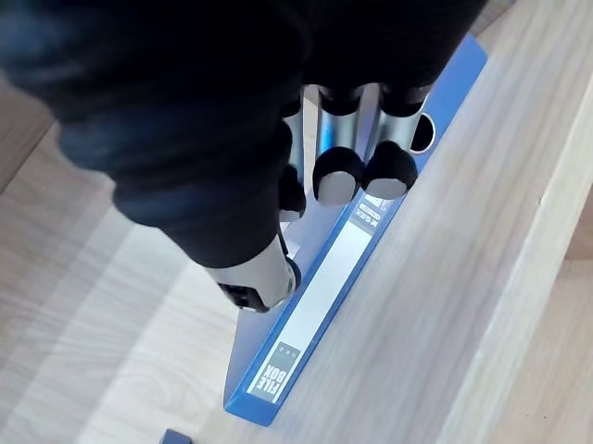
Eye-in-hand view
Taking depth into account, the blue folder @ (319, 295) and the pale wooden shelf @ (462, 304) are 13 centimeters apart.
Taking depth into account, point (461, 45) and point (340, 262) are 22 centimeters apart.
Taking depth into account, point (344, 324) and point (444, 72) are 24 centimeters apart.
Taking depth into account, point (433, 385) and point (19, 400) are 49 centimeters apart.
